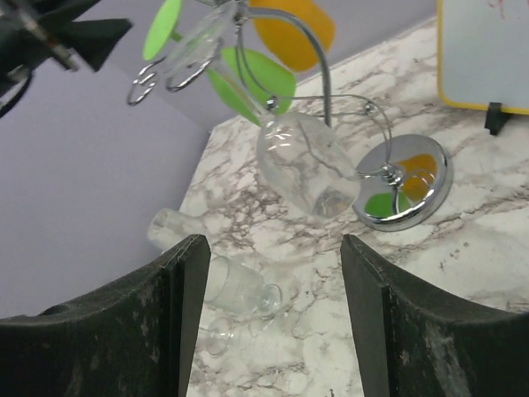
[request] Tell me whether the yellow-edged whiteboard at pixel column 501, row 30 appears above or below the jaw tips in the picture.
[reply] above
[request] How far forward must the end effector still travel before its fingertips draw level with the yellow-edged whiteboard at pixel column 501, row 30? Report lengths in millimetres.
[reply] 301mm
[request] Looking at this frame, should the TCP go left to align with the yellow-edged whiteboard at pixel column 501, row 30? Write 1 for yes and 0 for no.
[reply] 0
